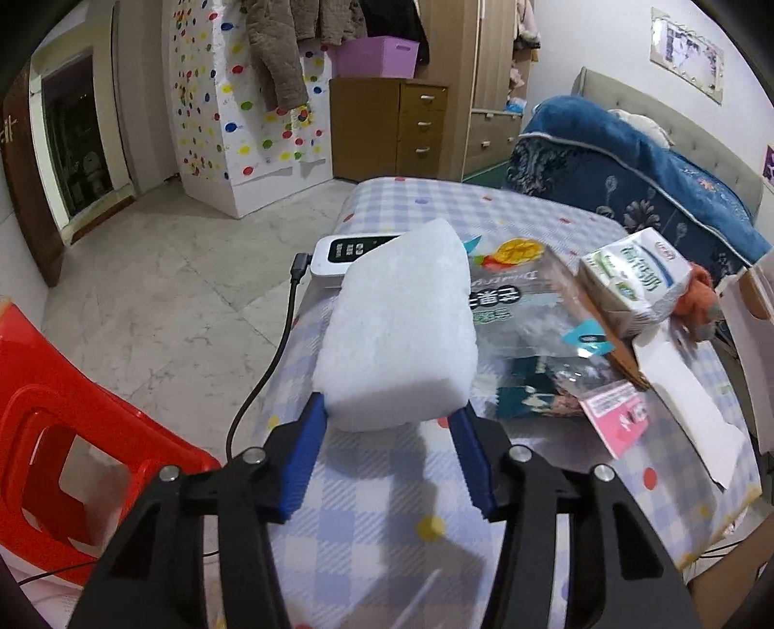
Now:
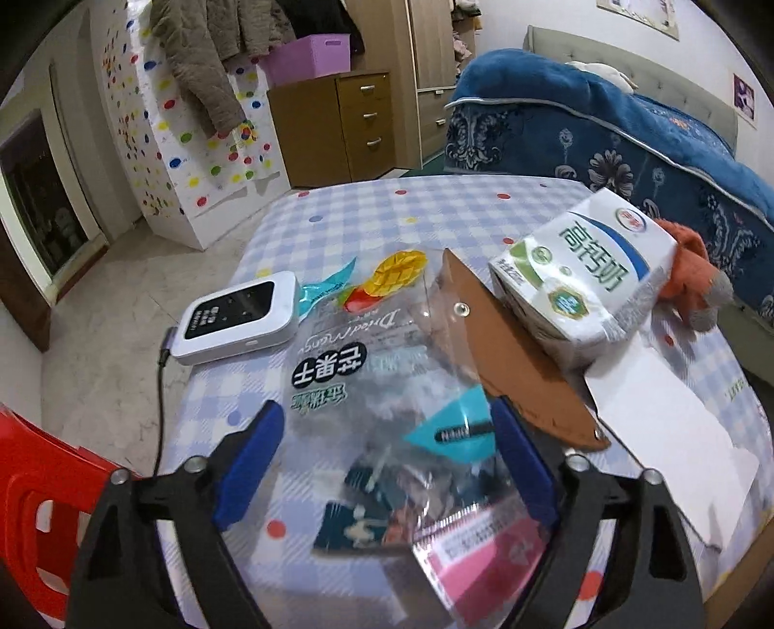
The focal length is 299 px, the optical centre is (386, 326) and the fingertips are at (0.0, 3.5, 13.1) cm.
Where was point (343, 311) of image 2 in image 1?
[483, 268]
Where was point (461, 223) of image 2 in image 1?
[539, 233]
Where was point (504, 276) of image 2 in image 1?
[590, 268]
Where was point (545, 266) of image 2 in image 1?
[612, 268]
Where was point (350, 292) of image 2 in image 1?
[482, 258]
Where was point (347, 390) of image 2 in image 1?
[512, 312]
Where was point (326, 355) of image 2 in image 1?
[486, 291]
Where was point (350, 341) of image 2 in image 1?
[504, 284]
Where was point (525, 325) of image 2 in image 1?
[598, 303]
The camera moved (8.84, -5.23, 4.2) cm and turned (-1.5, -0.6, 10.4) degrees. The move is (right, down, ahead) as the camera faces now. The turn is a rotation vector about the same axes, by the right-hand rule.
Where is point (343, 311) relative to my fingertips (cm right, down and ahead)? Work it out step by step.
Match in image 1: (483, 268)
Lens distortion: small
With the camera's turn undone = (483, 268) rotated by (1.5, 0.6, -10.4) degrees = (474, 243)
Shift in x = 474 - 343 = 131 px
Pixels from centre = 474 - 386 = 88 px
Depth = (focal length * move right - pixels from centre * move ahead) / shift = (299 * 8.84 - 88 * 4.2) / 131 = (2643.16 - 369.6) / 131 = 2273.56 / 131 = 17.4 cm
Right of the camera = (x - centre x) * depth / focal length = (343 - 386) * 17.4 / 299 = -2.5 cm
Down from the camera = (y - centre y) * depth / focal length = (311 - 326) * 17.4 / 299 = -0.9 cm
Offset = (right, down, depth) - fingertips = (-2.5, -0.9, 17.4) - (0.0, 3.5, 13.1) = (-2.5, -4.4, 4.3) cm
Between the fingers? no
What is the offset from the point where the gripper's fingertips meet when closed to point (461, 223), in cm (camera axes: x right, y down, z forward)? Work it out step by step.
Match in image 1: (539, 233)
Lens distortion: too large to triangulate
Estimated depth ≈ 25.2 cm
Right of the camera ≈ 6.8 cm
Down from the camera ≈ -9.3 cm
Offset = (right, down, depth) - fingertips = (6.8, -9.3, 25.2) - (0.0, 3.5, 13.1) = (6.8, -12.8, 12.1) cm
Between the fingers? no
